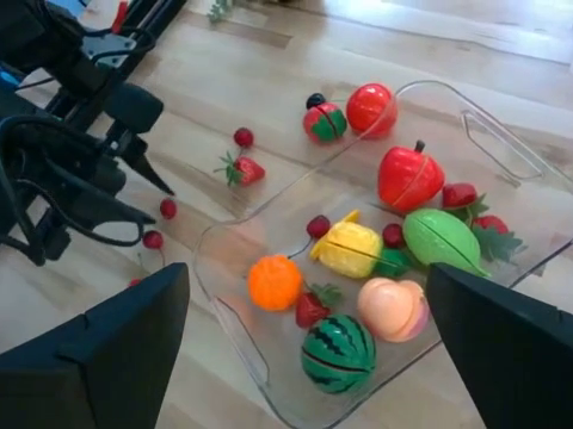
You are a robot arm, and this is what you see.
In this photo, the way the red apple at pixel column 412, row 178 must go, left or right, to reach the strawberry at pixel column 316, row 302 is left.
The move from the striped green watermelon at pixel column 338, row 355 to the red apple at pixel column 412, row 178 in camera left/right, up/down and forward/back is 0.073 m right, 0.140 m up and 0.051 m forward.
Vertical direction in the photo, the red apple to the strawberry at pixel column 316, row 302: down.
